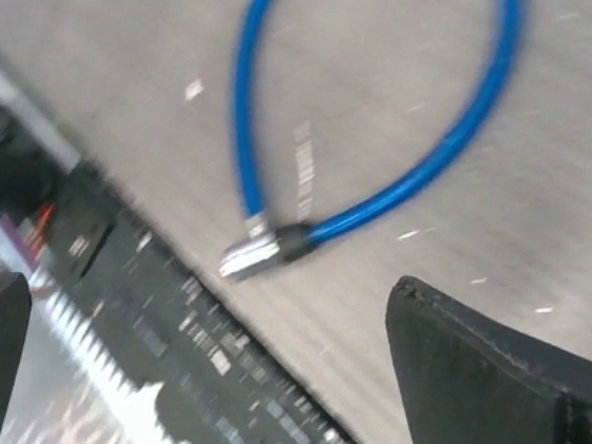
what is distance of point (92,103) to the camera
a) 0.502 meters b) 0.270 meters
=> a
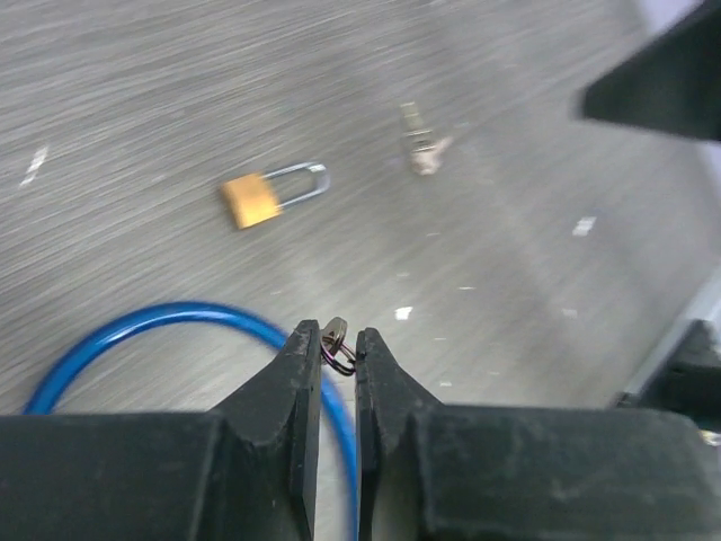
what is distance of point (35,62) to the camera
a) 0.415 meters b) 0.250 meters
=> b
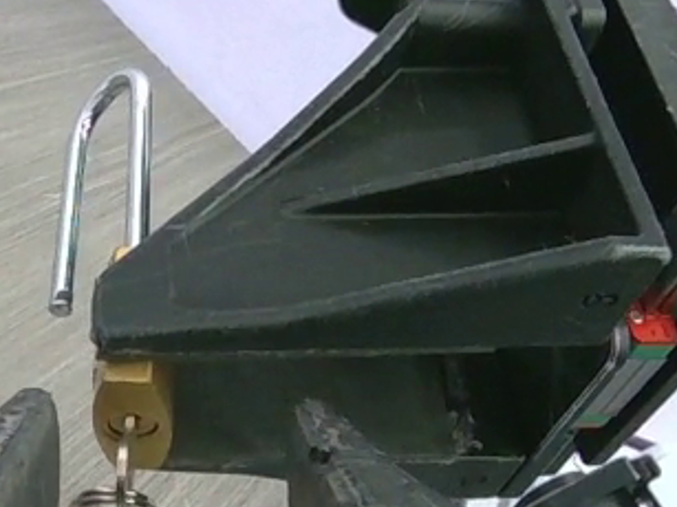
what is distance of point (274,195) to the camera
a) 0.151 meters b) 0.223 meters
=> a
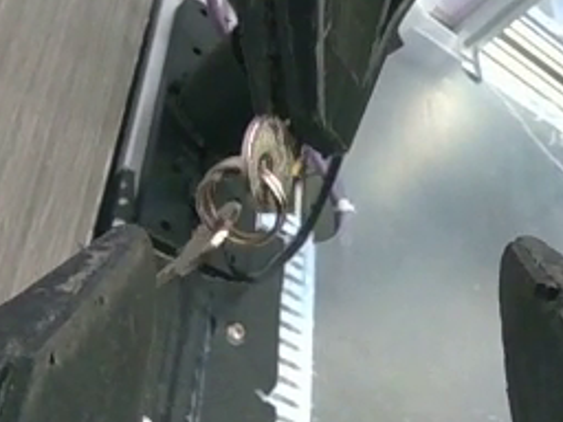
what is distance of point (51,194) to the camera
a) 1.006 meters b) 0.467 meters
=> b
